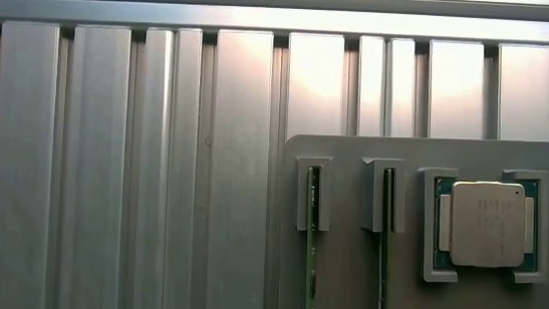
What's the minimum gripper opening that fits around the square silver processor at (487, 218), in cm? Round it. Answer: 4 centimeters
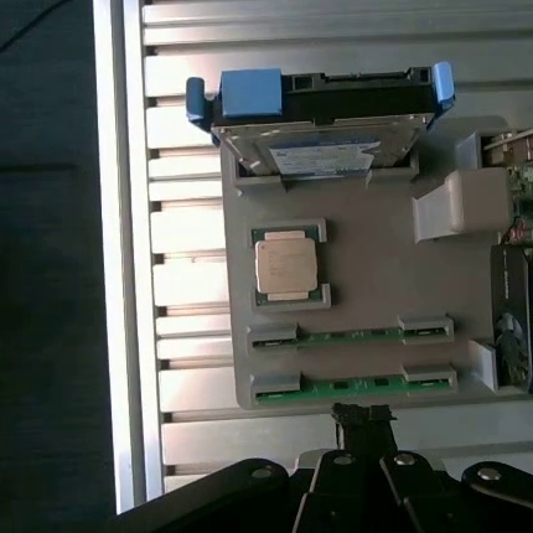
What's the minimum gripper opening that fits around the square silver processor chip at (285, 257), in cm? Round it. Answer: 4 centimeters
